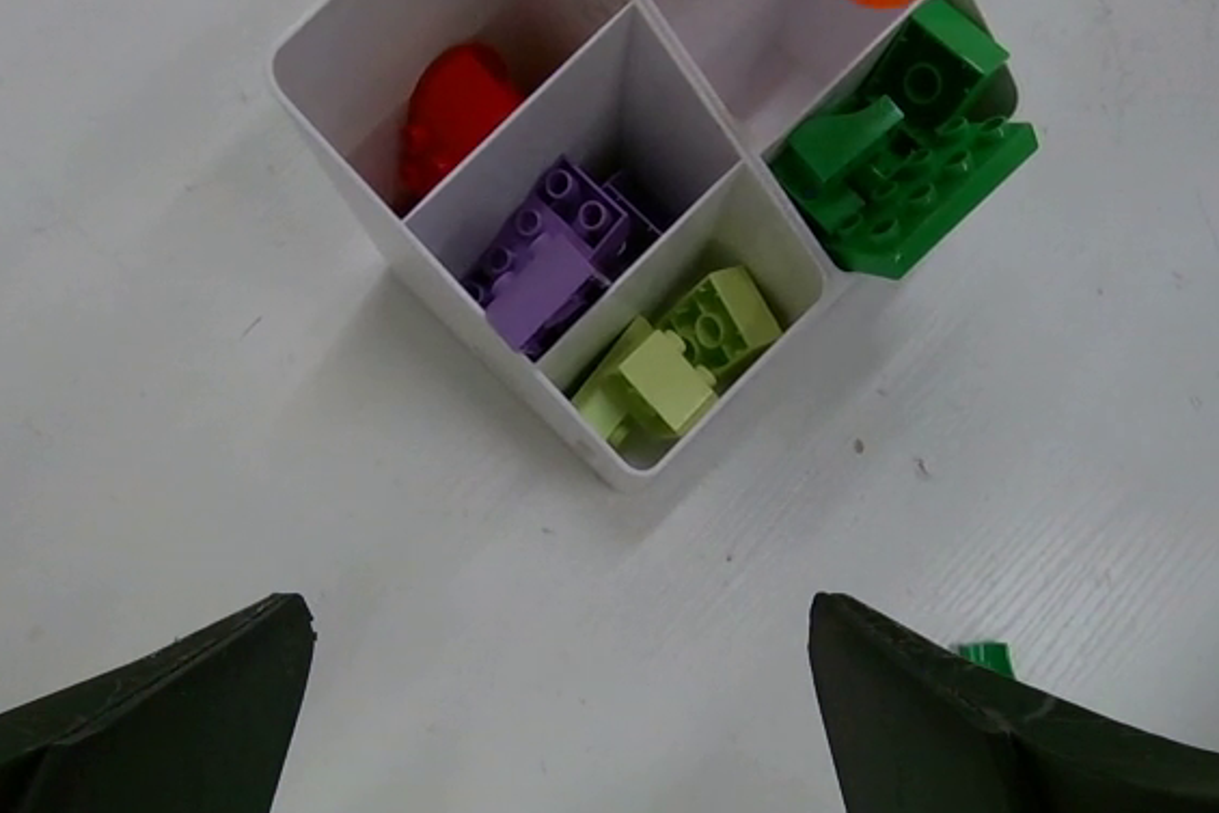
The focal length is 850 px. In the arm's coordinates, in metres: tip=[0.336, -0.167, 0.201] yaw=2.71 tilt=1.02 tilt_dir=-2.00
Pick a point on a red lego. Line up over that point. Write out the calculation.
Red lego: at (467, 98)
Where the gripper would land: (573, 623)
Offset right in the image ≈ -0.031 m
Offset up in the image ≈ 0.164 m
Image right, in the arm's axes = (cos(yaw), sin(yaw)) = (cos(2.71), sin(2.71)) = (-0.908, 0.418)
Image up, in the arm's axes = (-sin(yaw), cos(yaw)) = (-0.418, -0.908)
Move = offset right × image right + offset up × image up = -0.031 × (-0.908, 0.418) + 0.164 × (-0.418, -0.908) = (-0.040, -0.162) m
Target = tip + move = (0.336, -0.167) + (-0.040, -0.162) = (0.296, -0.329) m
Distance to move = √((-0.040)² + (-0.162)²) = 0.167 m
Already lined up (within 0.02 m)? 0.167 ≥ 0.02, so no
